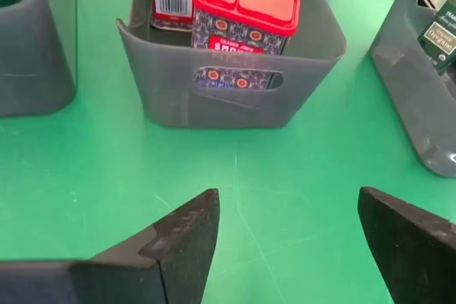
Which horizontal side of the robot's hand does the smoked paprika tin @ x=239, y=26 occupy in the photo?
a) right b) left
b
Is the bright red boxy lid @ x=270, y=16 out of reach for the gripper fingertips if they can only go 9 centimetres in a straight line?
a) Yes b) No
a
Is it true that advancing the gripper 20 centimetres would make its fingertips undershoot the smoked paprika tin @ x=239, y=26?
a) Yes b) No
b
